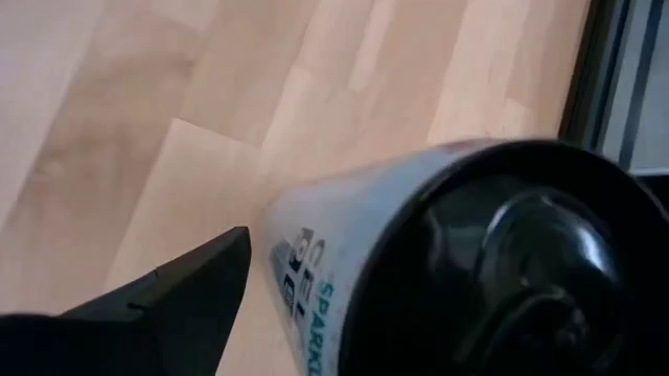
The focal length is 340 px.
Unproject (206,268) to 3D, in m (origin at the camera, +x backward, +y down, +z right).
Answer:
(-0.079, 0.018, -0.029)

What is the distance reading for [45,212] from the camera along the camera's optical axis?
165mm

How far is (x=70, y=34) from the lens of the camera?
17.0cm

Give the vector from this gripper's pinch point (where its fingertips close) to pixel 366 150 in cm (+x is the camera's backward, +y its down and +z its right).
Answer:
(-10.2, -4.3, 1.1)

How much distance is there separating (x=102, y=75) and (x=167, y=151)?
49 millimetres

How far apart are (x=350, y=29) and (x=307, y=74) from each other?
41 mm

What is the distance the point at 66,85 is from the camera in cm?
16.9

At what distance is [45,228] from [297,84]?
14.9cm

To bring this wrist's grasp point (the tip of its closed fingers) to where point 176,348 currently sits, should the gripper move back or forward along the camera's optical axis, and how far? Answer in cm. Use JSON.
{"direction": "back", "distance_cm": 4.1}

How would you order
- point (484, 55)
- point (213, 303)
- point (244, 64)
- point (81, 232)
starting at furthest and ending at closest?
point (484, 55), point (244, 64), point (81, 232), point (213, 303)

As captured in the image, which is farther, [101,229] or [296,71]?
[296,71]

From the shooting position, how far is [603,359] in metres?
0.066

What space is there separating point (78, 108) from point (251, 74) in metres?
0.088

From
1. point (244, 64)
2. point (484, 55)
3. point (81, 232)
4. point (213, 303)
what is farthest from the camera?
point (484, 55)

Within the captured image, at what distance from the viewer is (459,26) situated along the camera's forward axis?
233 mm

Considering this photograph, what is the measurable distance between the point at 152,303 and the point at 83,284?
0.466 feet

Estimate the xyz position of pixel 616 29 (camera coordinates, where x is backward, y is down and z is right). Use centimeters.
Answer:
(-26.1, -12.4, 22.0)

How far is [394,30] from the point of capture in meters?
0.219

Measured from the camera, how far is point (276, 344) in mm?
193

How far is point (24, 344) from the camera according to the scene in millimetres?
39

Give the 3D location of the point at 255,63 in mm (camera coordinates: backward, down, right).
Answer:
(-194, -73, -43)

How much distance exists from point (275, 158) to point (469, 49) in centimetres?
15.5

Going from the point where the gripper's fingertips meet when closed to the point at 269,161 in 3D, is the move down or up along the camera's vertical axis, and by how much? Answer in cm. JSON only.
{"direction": "up", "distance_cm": 3.5}

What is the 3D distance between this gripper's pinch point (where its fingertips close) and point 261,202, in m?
0.098

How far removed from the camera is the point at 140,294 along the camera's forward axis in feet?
0.215

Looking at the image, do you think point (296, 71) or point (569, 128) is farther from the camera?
point (569, 128)

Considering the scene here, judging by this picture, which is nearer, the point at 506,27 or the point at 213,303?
the point at 213,303
